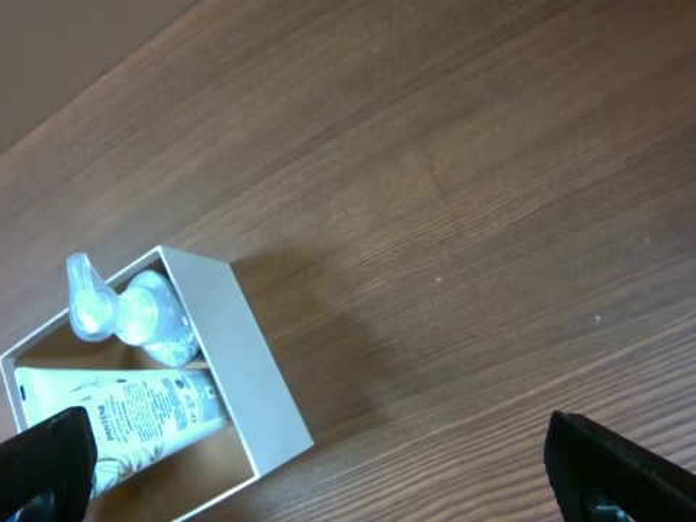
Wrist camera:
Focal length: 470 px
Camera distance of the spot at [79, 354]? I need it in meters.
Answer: About 0.453 m.
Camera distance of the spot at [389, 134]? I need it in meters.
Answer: About 0.426 m.
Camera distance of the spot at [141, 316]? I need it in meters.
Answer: About 0.315 m.
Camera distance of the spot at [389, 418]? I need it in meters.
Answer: About 0.387 m.
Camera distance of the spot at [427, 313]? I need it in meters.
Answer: About 0.391 m.
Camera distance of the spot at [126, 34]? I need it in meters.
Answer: About 0.513 m.
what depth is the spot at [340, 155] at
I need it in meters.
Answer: About 0.437 m.
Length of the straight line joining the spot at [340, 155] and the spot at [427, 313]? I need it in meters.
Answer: About 0.165 m.
